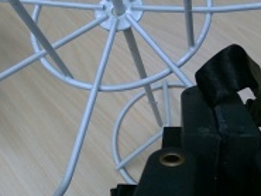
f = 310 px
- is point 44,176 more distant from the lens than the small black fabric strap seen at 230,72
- yes
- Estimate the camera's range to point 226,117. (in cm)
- ~8.4 cm
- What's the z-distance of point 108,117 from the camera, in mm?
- ~374 mm
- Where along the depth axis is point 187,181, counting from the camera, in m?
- ~0.065 m
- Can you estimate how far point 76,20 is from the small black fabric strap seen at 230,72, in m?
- ~0.388 m
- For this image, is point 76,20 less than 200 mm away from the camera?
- no
